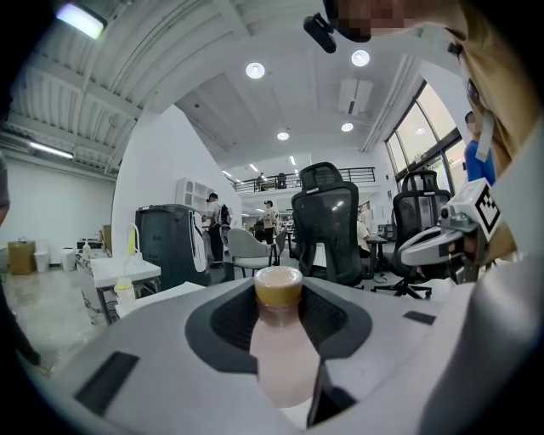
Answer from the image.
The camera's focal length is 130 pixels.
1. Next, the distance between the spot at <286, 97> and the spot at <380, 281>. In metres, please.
5.8 meters
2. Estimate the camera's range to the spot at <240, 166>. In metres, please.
6.6 meters
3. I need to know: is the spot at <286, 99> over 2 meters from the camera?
Yes
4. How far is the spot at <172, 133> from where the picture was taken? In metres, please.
2.0 meters
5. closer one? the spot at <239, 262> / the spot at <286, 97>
The spot at <239, 262>
